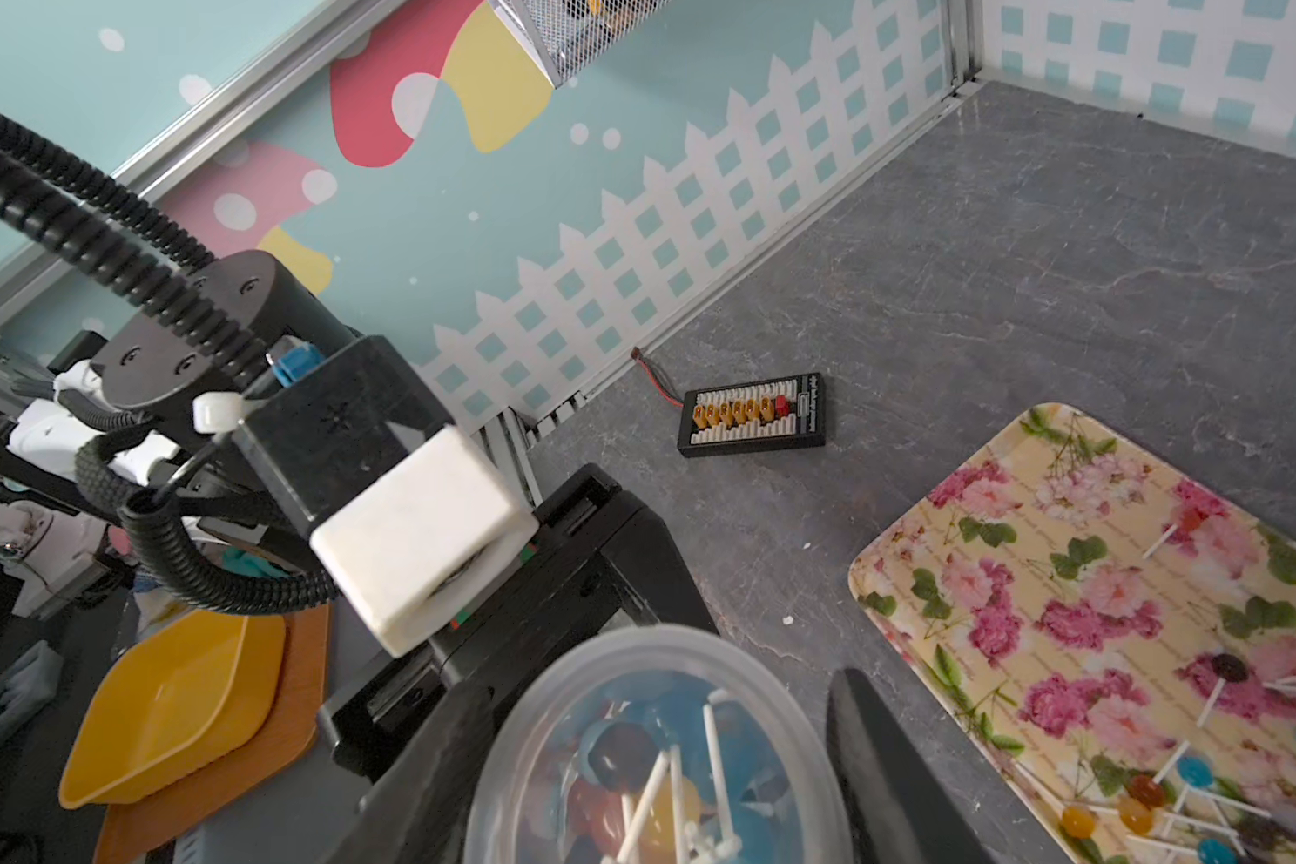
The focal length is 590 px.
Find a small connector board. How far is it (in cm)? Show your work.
Position in the image: (766, 415)
Edges: (680, 422), (824, 408)
Apparent size = sqrt((824 - 680)^2 + (422 - 408)^2) = 145 px
Actual size ≈ 14.2 cm
Distance from the camera = focal length * actual size / apparent size = 590 * 14.2 / 145 = 57.8 cm
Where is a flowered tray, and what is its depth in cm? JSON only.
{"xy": [1056, 637], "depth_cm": 37.5}
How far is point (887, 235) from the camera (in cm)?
63.8
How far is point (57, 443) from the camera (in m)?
0.354
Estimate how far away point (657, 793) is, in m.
0.086
